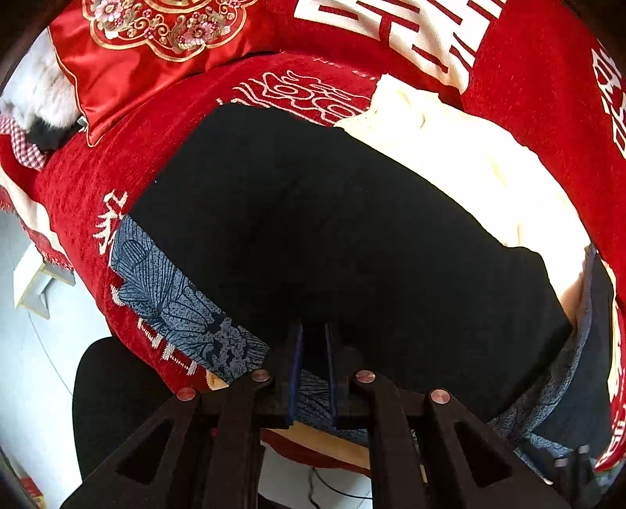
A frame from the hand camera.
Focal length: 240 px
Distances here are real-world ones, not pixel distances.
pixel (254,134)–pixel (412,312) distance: 16.4 cm
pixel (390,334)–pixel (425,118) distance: 30.6 cm
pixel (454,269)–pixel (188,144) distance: 21.6 cm
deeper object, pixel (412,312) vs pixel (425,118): Pixel (425,118)
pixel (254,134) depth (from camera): 15.3 cm
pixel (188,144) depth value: 14.7 cm
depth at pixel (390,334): 13.6 cm
